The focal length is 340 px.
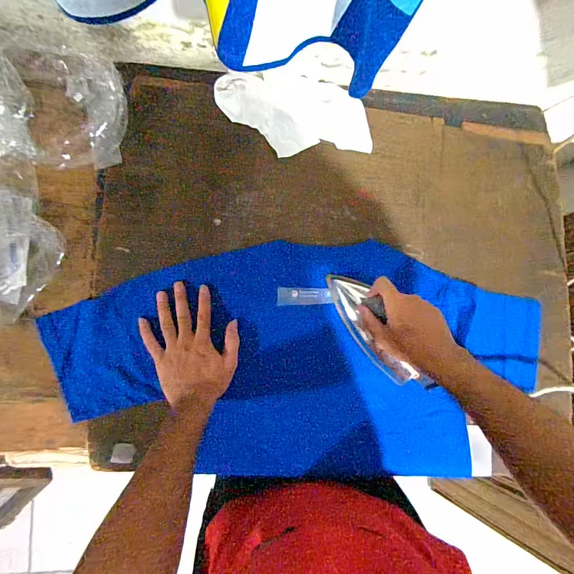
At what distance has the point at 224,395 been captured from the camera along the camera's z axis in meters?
0.491

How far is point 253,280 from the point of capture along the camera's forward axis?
537mm

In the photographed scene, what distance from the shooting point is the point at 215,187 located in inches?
21.64

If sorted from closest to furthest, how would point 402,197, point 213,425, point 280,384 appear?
point 213,425
point 280,384
point 402,197

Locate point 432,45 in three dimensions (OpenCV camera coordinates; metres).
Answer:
(0.220, -0.365, 0.512)

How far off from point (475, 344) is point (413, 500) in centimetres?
104.2

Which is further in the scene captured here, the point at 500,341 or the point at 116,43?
the point at 500,341

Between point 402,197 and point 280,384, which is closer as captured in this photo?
point 280,384

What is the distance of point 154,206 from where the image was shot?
53.8cm

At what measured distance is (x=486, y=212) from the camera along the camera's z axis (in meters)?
0.602

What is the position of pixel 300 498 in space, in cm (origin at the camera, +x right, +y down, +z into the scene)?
(1.9, 29.9, 48.0)

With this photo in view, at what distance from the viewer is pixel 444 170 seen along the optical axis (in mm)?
602

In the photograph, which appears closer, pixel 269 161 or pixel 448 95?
pixel 269 161

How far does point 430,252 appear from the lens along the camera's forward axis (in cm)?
58.9

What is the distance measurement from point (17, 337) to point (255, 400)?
1.172 feet

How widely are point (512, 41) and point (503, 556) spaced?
1.240 meters

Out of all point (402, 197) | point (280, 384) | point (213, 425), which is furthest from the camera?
point (402, 197)

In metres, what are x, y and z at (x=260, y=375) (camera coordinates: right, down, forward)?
(-0.041, 0.136, 0.524)

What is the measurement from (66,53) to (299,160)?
0.377m

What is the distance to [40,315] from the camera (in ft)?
1.597

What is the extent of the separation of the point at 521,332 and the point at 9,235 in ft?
2.725

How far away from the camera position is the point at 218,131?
0.554 metres

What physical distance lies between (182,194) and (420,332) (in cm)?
41.0
